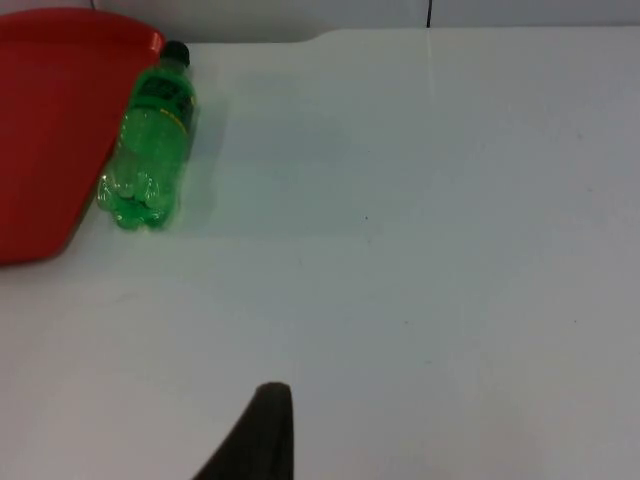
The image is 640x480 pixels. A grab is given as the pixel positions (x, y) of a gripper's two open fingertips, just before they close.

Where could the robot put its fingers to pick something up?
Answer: [[110, 140], [199, 145]]

